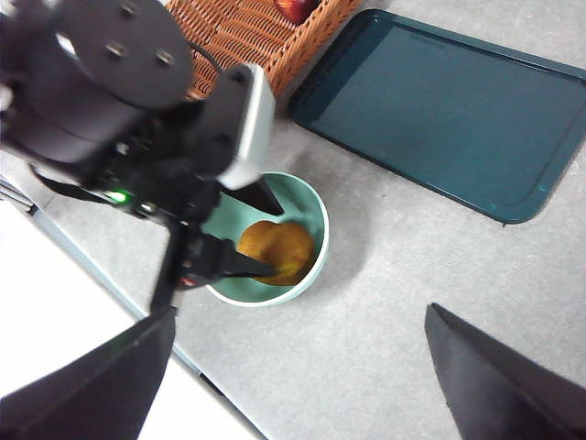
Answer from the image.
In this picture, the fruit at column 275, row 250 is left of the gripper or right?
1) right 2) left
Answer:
2)
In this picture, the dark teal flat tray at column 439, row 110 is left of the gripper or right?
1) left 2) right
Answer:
2)
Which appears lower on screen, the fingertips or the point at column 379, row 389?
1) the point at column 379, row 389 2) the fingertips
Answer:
1)
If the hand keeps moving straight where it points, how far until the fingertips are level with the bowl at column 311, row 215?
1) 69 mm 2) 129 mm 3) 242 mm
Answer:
3)
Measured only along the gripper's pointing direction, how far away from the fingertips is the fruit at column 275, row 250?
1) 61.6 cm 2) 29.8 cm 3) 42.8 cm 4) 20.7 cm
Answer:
4)
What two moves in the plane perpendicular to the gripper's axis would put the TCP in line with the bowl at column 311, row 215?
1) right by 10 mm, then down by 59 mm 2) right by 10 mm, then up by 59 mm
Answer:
1)
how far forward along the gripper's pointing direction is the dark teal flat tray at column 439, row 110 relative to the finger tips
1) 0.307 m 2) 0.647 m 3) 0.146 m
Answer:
1)
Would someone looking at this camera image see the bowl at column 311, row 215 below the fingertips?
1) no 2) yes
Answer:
1)
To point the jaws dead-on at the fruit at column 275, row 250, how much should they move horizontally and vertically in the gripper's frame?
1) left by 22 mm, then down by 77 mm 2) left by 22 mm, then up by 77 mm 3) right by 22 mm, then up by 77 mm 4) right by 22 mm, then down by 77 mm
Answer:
1)
